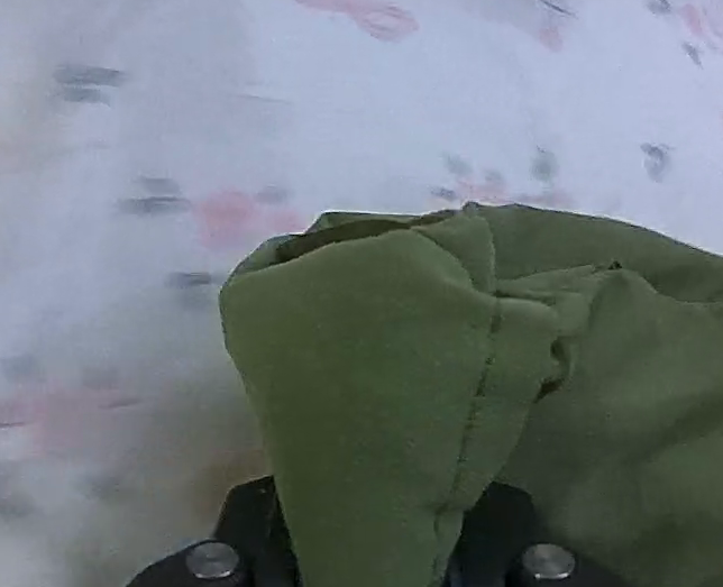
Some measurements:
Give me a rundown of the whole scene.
A piece of green fabric with a stitched seam is bunched up between two black gripper fingers and trails off to the right. Under it is a whitish cloth with blurry pink and grey floral-looking prints. The lower left is a bit dim.
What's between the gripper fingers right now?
Green fabric
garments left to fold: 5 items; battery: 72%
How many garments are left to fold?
There are 5 items left to fold.
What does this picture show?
A wrist-camera view of a black gripper at a folded green cloth item over a pale, flower-patterned sheet.
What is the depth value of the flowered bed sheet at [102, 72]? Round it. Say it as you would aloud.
Nineteen centimetres.
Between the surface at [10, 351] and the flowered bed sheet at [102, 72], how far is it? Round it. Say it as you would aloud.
Nine centimetres.
